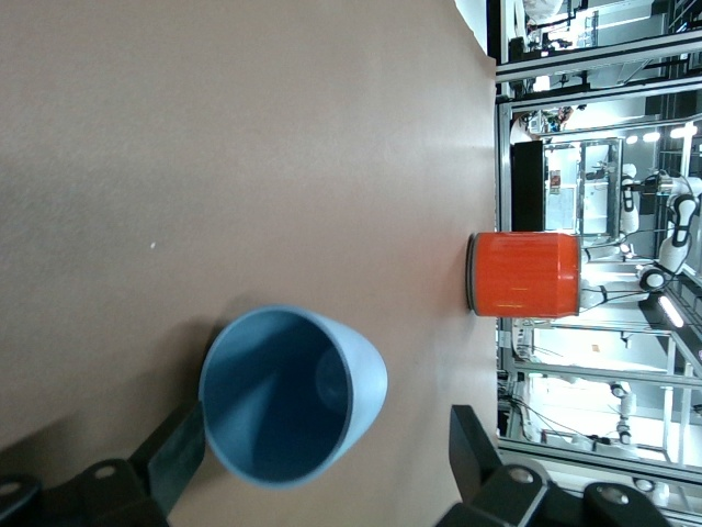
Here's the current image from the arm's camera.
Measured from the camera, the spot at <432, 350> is 0.590 meters away.
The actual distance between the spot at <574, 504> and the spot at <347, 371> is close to 0.101 meters.
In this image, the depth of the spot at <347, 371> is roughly 0.185 meters.
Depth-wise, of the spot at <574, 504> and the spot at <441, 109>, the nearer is the spot at <574, 504>.
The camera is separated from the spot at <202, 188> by 0.199 meters.
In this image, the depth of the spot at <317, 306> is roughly 0.299 meters.
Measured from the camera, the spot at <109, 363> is 0.155 meters away.
